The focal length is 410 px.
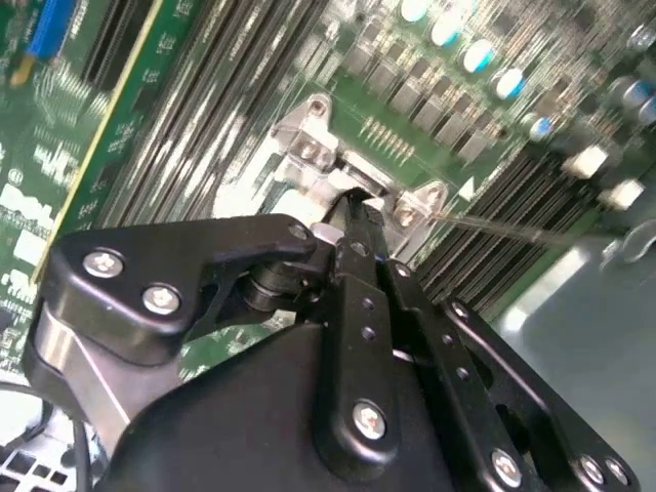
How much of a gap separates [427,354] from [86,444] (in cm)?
17.9

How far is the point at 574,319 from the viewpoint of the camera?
0.521 feet

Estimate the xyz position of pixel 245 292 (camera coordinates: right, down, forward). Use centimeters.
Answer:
(-2.2, 1.4, 11.1)

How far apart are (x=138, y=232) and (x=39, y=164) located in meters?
0.107

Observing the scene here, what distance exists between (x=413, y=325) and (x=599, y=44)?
12.2cm

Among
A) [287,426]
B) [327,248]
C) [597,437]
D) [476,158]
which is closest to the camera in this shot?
[287,426]

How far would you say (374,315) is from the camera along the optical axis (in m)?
0.093

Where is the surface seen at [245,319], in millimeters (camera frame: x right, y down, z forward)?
(-22, 21, 111)

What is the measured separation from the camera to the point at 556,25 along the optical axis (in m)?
0.137

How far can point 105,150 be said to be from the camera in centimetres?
12.9

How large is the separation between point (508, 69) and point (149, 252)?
0.131 metres

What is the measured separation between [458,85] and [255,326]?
0.435 feet

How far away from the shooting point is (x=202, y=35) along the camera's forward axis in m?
0.136

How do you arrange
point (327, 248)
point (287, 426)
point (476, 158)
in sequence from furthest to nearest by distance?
point (476, 158) > point (327, 248) > point (287, 426)

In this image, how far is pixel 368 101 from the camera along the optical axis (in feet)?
0.483

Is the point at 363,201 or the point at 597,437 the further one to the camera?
the point at 363,201

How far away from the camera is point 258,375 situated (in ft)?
0.234

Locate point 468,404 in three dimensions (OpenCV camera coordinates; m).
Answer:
(0.028, 0.031, 0.078)

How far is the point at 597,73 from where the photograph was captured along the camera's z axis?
0.143 metres

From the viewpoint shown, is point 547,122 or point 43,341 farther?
point 547,122

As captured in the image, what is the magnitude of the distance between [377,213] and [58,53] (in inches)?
5.00

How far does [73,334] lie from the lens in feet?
0.226
